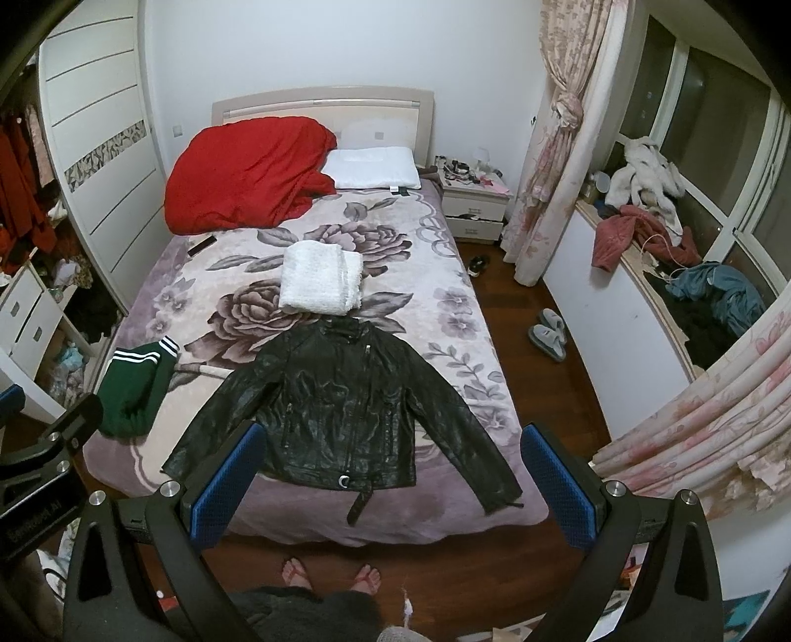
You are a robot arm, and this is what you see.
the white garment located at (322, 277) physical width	0.3 m.
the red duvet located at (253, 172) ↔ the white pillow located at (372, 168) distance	0.7 m.
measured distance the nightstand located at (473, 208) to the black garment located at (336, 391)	1.6 m.
